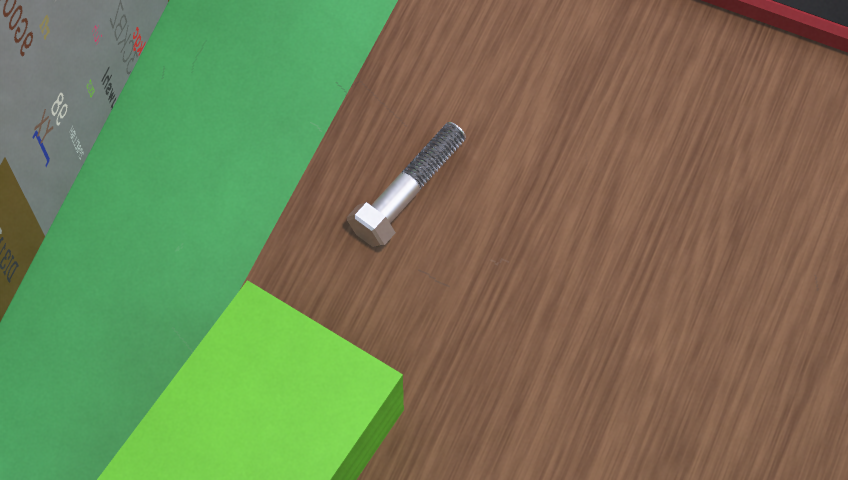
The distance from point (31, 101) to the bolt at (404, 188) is 3.2 inches.
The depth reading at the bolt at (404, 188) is 13.5 inches.
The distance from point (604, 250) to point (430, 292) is 1.6 inches.
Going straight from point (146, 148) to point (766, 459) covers 6.0 inches.
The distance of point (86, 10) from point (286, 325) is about 3.1 inches.
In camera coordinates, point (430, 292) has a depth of 13.4 inches.
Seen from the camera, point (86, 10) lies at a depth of 12.9 inches.
